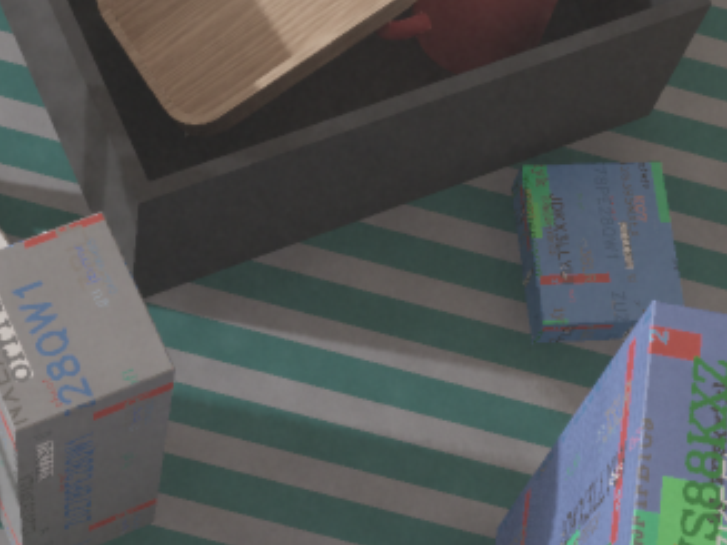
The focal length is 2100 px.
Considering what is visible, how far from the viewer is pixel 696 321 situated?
75.9 centimetres

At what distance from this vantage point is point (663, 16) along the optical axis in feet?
3.342

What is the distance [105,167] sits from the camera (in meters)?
0.989

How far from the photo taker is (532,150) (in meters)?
1.105

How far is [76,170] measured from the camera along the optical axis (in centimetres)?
106.6

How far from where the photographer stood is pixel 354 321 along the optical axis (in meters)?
1.066
